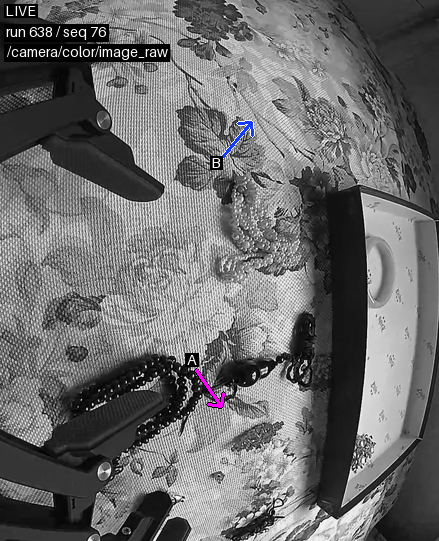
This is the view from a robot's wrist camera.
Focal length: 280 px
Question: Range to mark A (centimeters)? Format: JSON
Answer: {"answer_cm": 16.5}

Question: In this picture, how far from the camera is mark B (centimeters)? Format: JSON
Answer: {"answer_cm": 18.1}

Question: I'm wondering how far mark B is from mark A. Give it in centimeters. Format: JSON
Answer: {"answer_cm": 20.0}

